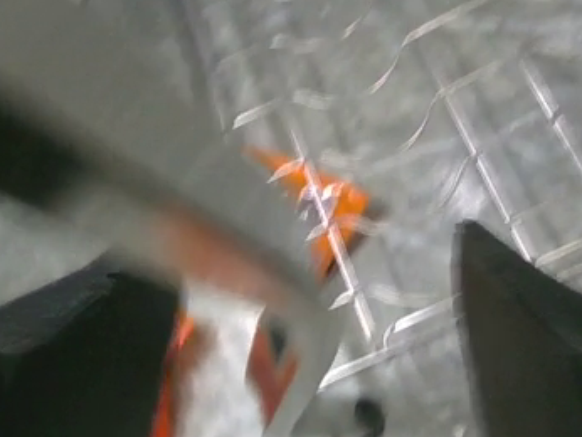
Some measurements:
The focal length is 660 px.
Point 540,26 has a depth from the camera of 36 centimetres.
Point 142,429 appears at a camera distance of 13 centimetres.
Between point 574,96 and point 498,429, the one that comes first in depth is point 498,429.
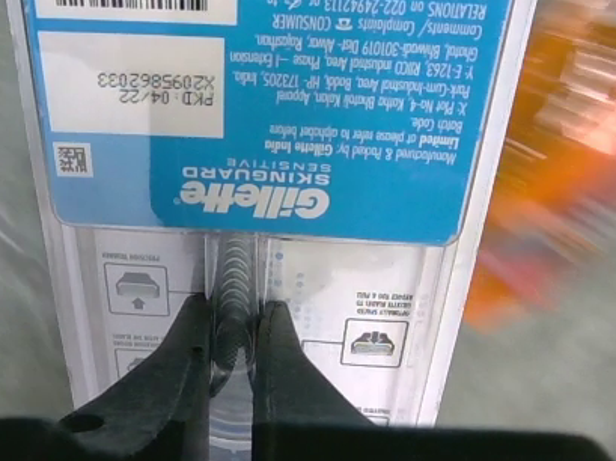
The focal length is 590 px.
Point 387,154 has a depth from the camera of 11 centimetres.
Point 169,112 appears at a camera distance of 11 centimetres.
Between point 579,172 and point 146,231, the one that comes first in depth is point 146,231.
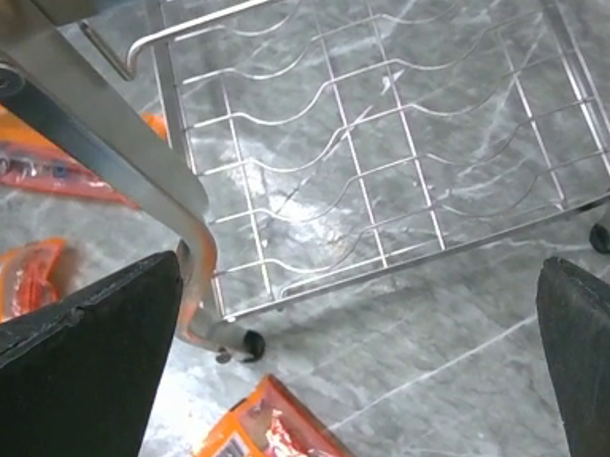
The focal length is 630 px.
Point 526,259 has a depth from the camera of 43 centimetres.
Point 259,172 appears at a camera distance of 49 centimetres.
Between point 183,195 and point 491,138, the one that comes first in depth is point 183,195.
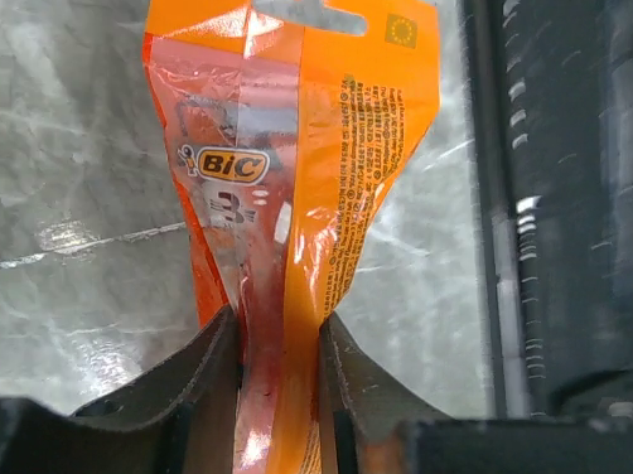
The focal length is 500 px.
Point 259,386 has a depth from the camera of 13 centimetres.
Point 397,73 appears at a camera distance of 12 centimetres.
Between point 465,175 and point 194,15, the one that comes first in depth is point 194,15.
